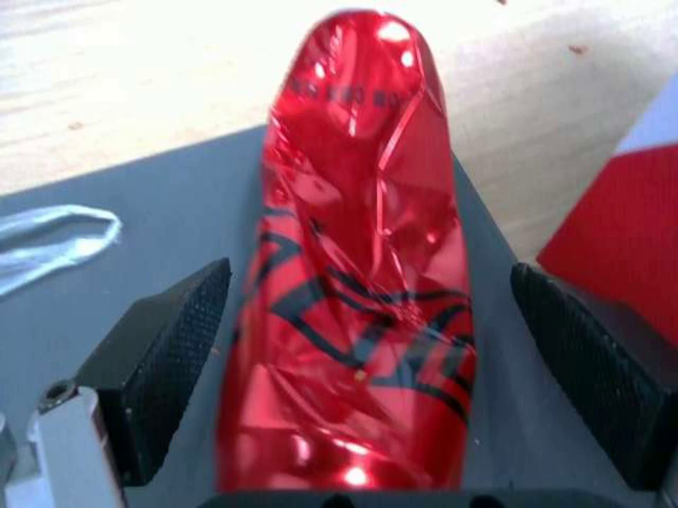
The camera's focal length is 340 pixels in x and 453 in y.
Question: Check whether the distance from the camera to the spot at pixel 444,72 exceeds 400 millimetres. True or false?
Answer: False.

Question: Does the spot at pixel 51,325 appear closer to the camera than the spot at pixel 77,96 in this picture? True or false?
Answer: True.

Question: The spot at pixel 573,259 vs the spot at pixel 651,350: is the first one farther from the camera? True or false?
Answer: True.

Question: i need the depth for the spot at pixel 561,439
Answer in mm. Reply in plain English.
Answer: The spot at pixel 561,439 lies at roughly 115 millimetres from the camera.

